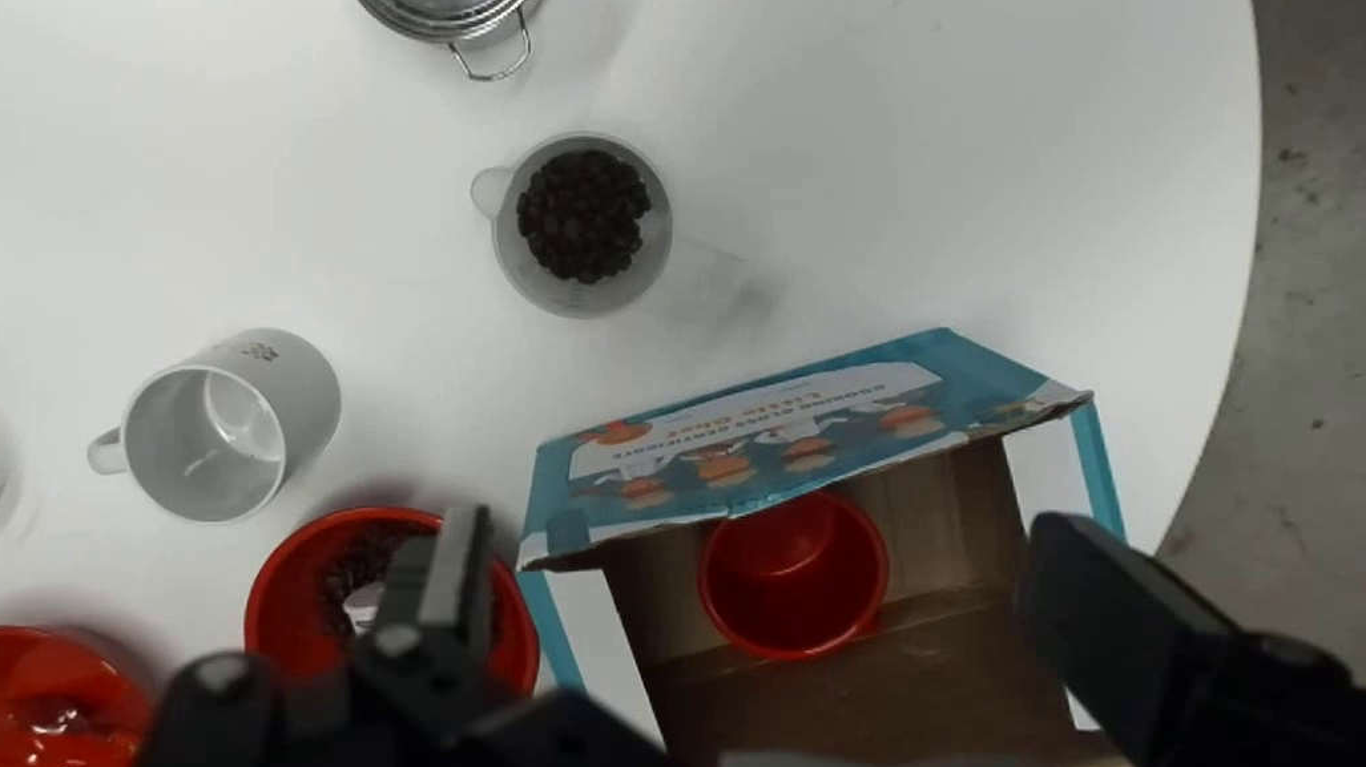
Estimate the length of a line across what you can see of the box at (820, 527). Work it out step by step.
Real span ≈ 20.4 cm
Endpoints: (814, 752), (826, 360)
Apparent span = √((826 − 814)² + (752 − 360)²) = 392 px
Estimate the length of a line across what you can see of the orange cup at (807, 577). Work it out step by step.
Real span ≈ 10.0 cm
Endpoints: (706, 611), (885, 551)
Apparent span = √((885 − 706)² + (611 − 551)²) = 189 px
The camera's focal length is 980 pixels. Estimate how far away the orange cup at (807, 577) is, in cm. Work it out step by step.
Distance from the camera = focal length × real span / apparent span = 980 × 10.0 / 189 = 51.9 cm
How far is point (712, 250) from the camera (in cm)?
53.3
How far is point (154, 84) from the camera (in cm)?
52.8
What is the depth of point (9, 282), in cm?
56.6
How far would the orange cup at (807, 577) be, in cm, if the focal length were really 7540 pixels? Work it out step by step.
Distance from the camera = focal length × real span / apparent span = 7540 × 10.0 / 189 = 398.9 cm
